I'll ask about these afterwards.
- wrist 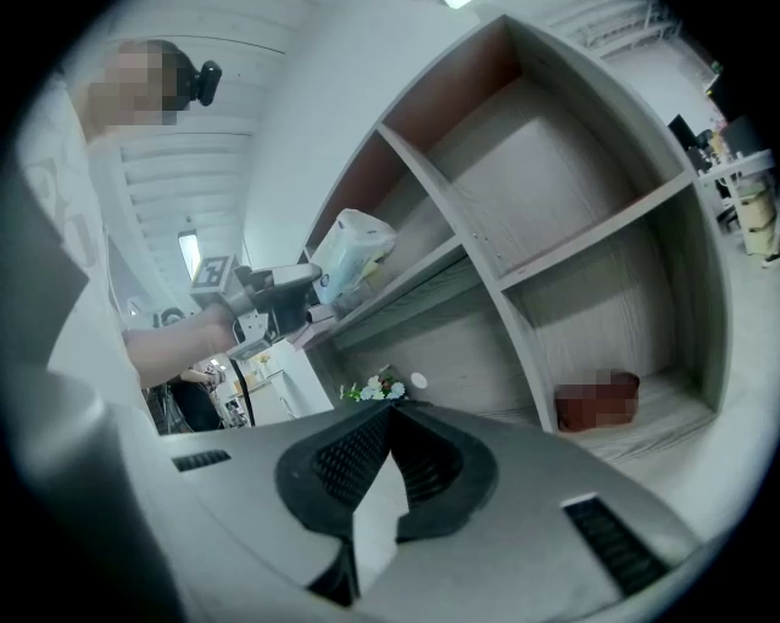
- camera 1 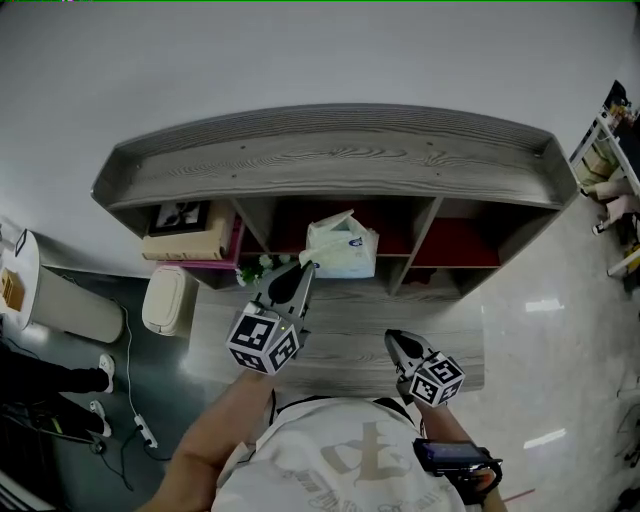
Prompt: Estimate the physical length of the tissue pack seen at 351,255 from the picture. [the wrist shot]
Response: The overall length of the tissue pack seen at 351,255 works out to 15.4 cm.

